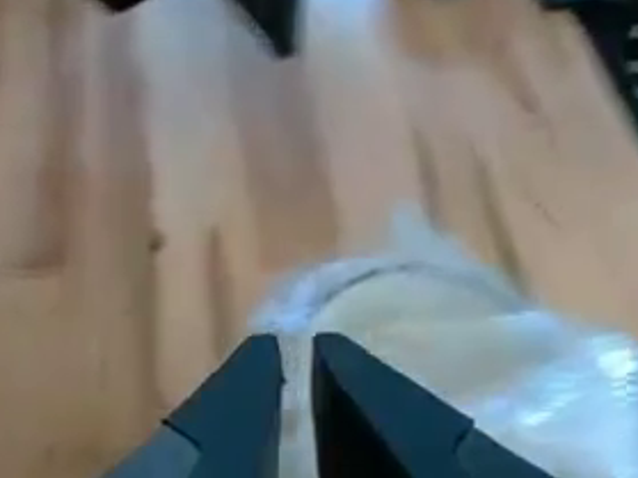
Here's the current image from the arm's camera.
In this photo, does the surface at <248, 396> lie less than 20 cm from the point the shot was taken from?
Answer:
Yes.
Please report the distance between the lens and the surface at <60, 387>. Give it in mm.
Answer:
About 318 mm.
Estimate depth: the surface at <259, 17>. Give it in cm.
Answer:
Estimated at 34.9 cm.
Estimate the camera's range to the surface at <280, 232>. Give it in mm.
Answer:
Maybe 386 mm.
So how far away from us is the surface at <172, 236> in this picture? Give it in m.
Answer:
It's roughly 0.376 m from the lens.
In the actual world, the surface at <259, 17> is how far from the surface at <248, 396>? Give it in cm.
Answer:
approx 29.5 cm
